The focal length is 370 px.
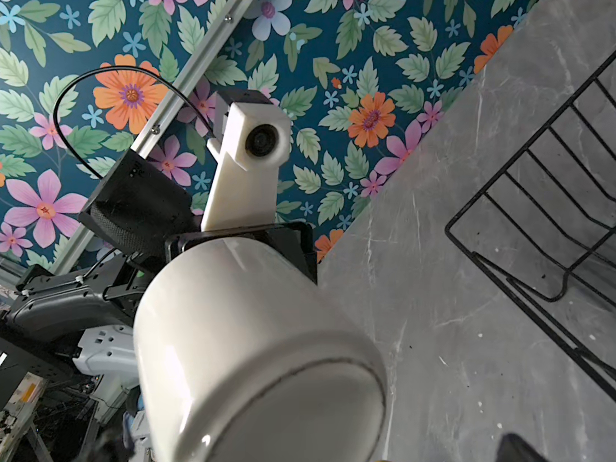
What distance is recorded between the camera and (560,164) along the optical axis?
0.46m

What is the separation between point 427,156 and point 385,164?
13.9 cm

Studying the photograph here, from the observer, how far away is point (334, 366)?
112 mm

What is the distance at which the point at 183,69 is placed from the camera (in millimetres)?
651

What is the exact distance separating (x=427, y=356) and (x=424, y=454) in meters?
0.10

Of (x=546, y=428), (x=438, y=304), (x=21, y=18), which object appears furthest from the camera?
(x=21, y=18)

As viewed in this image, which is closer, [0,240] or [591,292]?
[591,292]

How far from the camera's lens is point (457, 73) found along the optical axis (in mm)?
759

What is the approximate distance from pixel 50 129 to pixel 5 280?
28.4cm

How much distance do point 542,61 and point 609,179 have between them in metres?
0.26

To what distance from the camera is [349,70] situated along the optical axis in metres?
0.71

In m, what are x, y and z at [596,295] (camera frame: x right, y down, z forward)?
(0.272, 0.057, 0.353)

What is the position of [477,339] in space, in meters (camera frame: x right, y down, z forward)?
(0.192, 0.115, 0.421)

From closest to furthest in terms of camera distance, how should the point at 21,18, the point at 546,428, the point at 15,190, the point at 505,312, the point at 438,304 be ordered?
the point at 546,428 → the point at 505,312 → the point at 438,304 → the point at 21,18 → the point at 15,190

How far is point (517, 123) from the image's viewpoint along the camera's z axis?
54.6 centimetres

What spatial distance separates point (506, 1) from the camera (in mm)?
724

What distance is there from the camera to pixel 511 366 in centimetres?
37.8

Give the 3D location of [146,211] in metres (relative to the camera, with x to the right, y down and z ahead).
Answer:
(-0.119, -0.013, 0.277)

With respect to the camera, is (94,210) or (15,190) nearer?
(94,210)

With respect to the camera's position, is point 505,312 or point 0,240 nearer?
point 505,312

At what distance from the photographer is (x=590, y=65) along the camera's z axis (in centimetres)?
50.4

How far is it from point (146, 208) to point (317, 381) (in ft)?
0.70

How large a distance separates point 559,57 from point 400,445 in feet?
1.81
